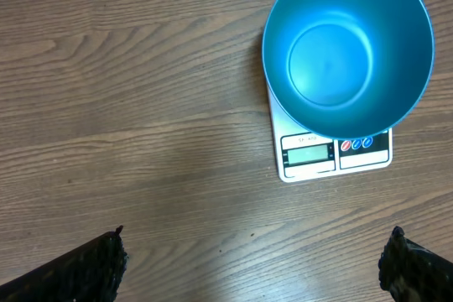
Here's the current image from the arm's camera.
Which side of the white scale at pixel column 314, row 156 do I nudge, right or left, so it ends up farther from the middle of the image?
left
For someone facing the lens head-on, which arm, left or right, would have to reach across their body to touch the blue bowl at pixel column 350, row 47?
right
